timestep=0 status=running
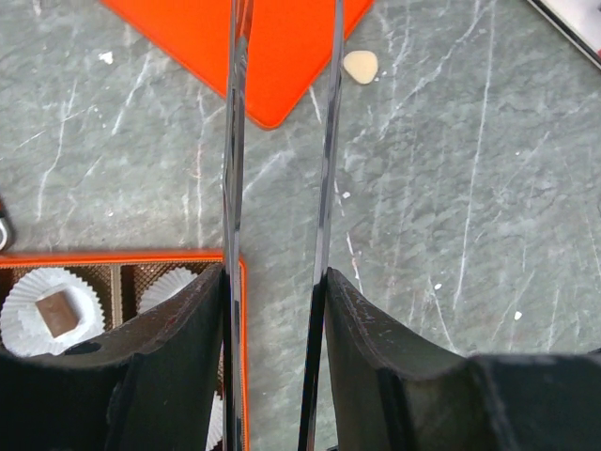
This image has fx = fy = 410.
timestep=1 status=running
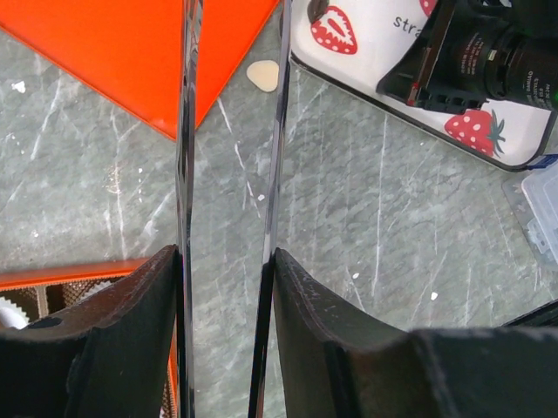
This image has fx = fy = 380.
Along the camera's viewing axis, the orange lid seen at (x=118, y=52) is 35.7 cm out.
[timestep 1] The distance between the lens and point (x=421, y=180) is 45.9 cm.
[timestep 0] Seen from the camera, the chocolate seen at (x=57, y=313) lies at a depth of 34.8 cm.
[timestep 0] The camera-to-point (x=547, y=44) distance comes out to 45.1 cm.
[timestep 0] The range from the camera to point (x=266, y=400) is 41.1 cm.
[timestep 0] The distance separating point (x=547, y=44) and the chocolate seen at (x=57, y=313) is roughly 57.0 cm.
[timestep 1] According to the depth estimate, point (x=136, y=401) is 7.7 cm from the camera.
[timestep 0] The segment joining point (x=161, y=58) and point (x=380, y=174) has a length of 24.1 cm.
